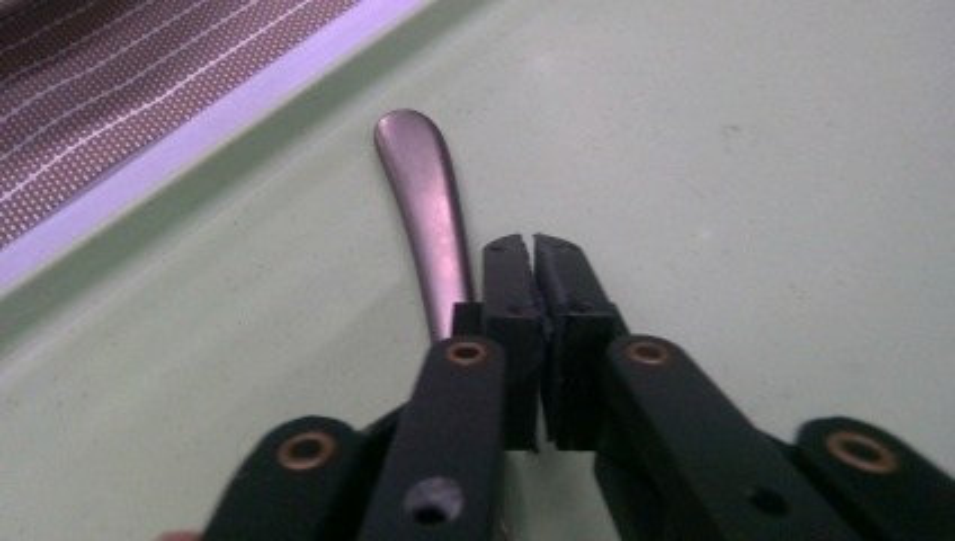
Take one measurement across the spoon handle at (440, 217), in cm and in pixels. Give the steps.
Real size ~ 1.5 cm
Endpoints: (406, 228), (460, 212)
Size in pixels = sqrt((460 - 406)**2 + (228 - 212)**2) = 56 px
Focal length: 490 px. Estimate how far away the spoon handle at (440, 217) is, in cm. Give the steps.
Distance = focal length * real size / size in pixels = 490 * 1.5 / 56 = 13.1 cm
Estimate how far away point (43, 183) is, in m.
0.135
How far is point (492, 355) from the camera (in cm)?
7.1
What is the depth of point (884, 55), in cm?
15.7
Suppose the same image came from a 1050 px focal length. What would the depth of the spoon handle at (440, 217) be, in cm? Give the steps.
Distance = focal length * real size / size in pixels = 1050 * 1.5 / 56 = 28.1 cm
